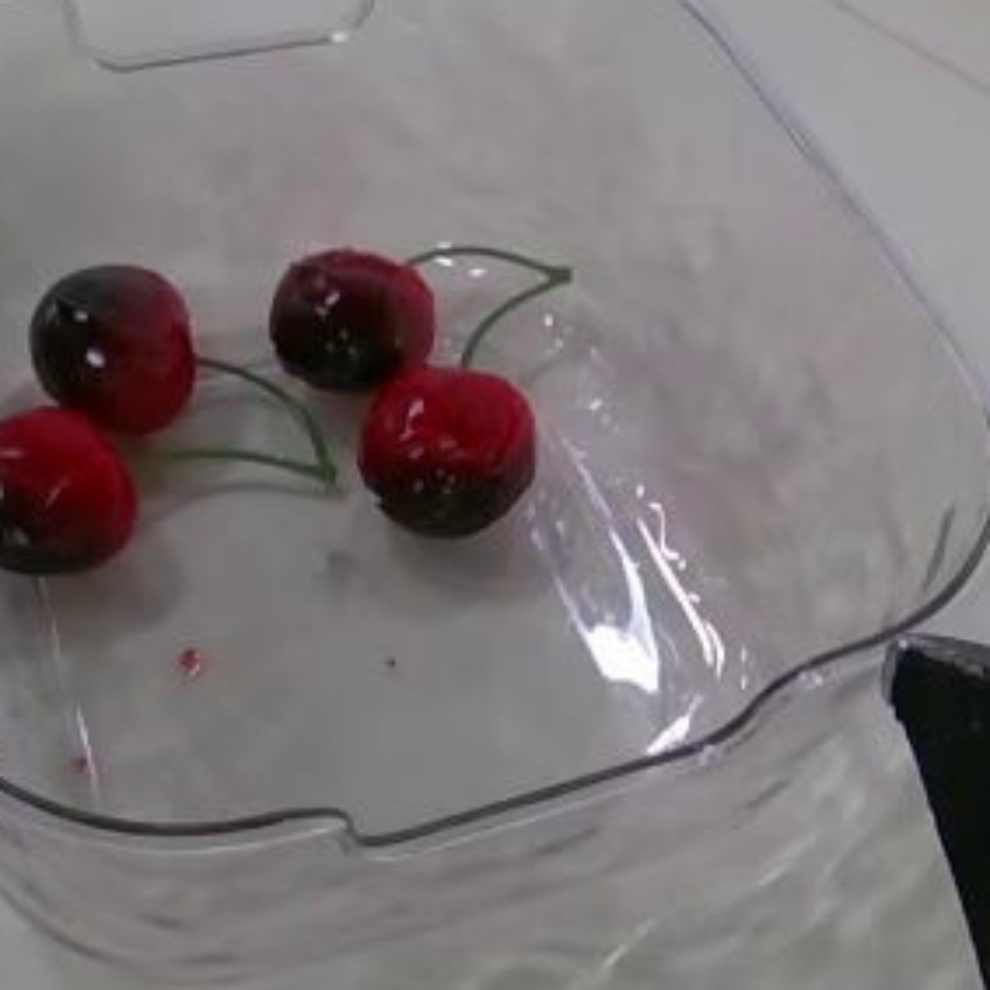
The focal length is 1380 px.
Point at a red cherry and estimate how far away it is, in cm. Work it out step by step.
Pixel: (43, 488)
Endpoints: (43, 411), (43, 571)
Size in pixels = 571 − 411 = 160 px
True size ≈ 2.8 cm
Depth = focal length × true size / size in pixels = 1380 × 2.8 / 160 = 24.1 cm
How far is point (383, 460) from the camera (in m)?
0.242
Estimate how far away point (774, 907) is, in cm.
21.7
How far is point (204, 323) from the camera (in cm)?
27.7
